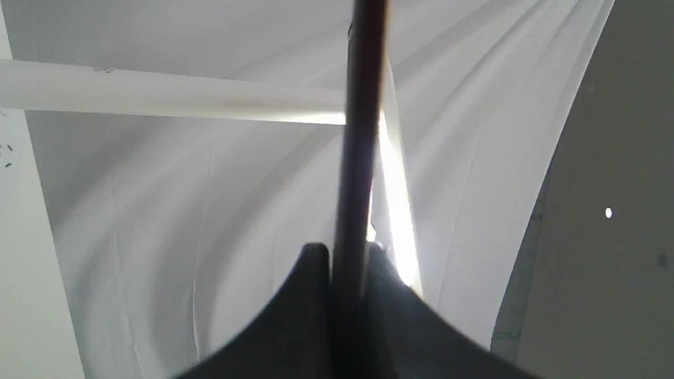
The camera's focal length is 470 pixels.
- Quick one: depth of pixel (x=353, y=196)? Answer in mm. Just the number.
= 93
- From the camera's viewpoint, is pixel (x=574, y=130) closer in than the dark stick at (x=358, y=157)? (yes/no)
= No
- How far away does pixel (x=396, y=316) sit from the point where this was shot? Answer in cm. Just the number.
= 8.1
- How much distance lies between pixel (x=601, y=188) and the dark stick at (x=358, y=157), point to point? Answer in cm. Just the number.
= 357.0
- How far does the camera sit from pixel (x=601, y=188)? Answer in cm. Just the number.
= 317.5
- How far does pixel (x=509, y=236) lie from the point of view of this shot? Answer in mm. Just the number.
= 1466
